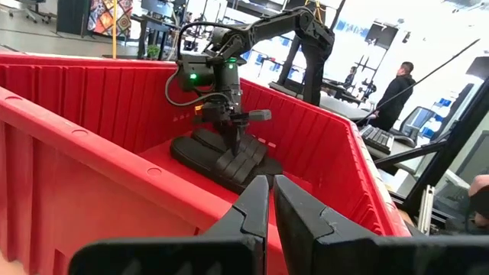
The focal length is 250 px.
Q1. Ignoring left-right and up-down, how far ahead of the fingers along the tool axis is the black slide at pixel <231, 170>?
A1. 380mm

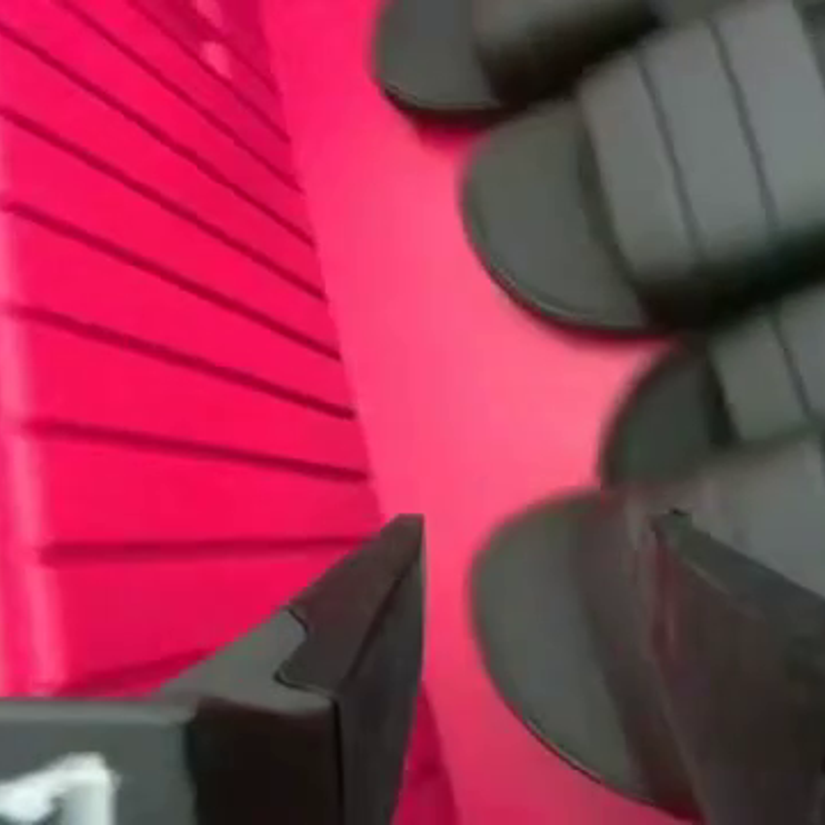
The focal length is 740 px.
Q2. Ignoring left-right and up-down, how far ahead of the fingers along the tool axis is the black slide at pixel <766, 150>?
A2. 170mm

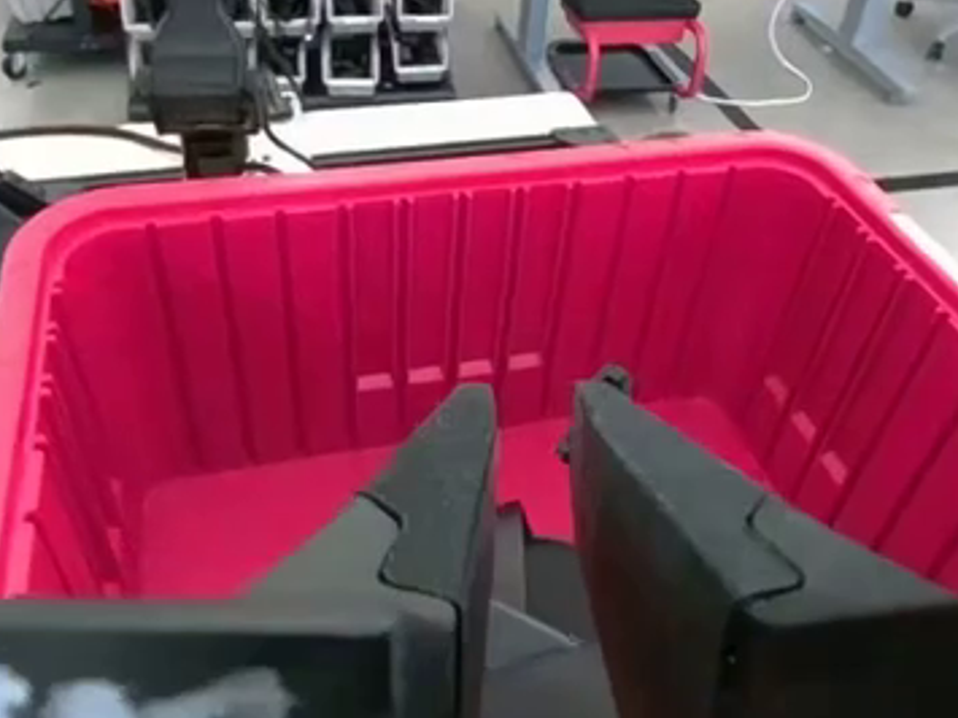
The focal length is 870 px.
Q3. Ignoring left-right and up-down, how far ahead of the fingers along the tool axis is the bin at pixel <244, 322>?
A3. 347mm

